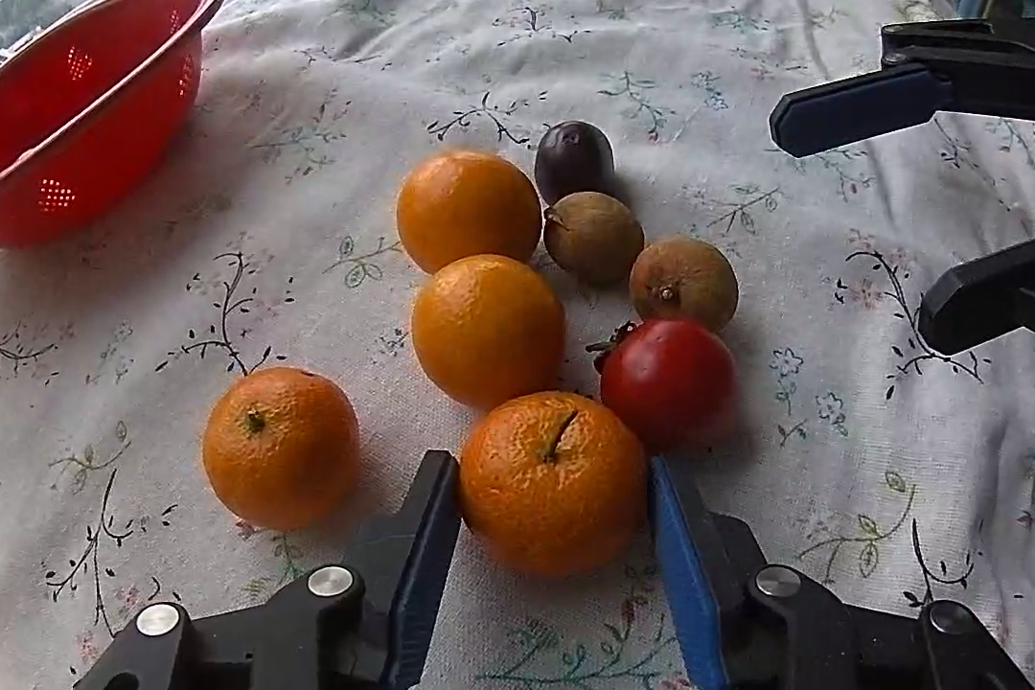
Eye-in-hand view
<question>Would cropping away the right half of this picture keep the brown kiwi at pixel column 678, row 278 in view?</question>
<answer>No.</answer>
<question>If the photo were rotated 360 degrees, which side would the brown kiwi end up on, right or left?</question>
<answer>Right.</answer>
